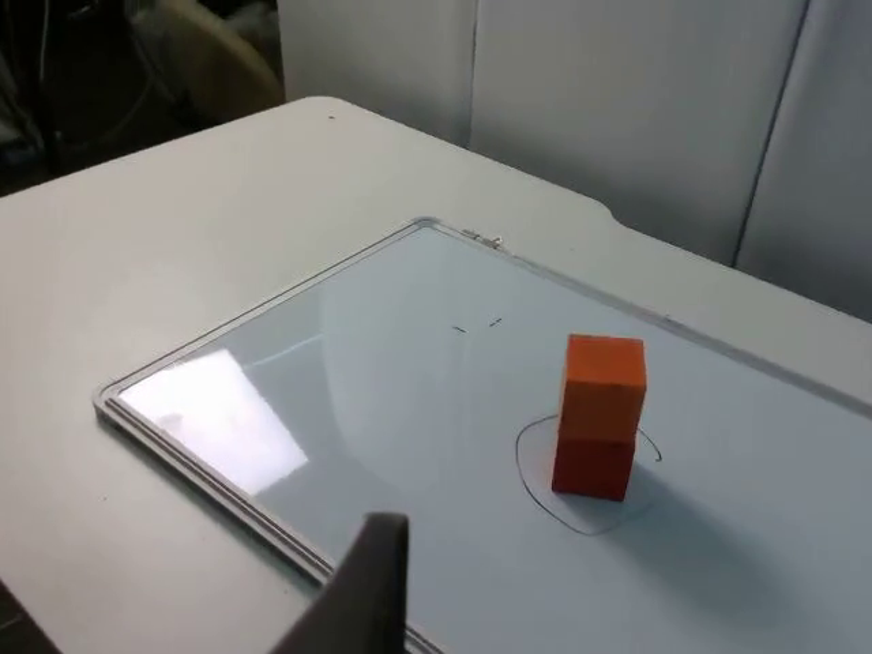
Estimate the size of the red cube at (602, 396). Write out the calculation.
Physical span ≈ 10.9 cm
Edge pixels: (592, 496), (609, 337)
Apparent span = √((609 - 592)² + (496 - 337)²) = 160 px
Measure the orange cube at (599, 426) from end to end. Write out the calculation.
Physical span ≈ 10.9 cm
Edge pixels: (592, 496), (609, 337)
Apparent span = √((609 - 592)² + (496 - 337)²) = 160 px
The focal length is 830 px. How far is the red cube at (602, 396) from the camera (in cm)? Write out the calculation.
Distance = focal length × physical span / apparent span = 830 × 10.9 / 160 = 56.5 cm
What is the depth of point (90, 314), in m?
0.735
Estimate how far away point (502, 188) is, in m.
0.953
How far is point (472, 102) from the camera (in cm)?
105.6
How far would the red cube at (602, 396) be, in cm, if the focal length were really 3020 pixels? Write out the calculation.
Distance = focal length × physical span / apparent span = 3020 × 10.9 / 160 = 205.7 cm
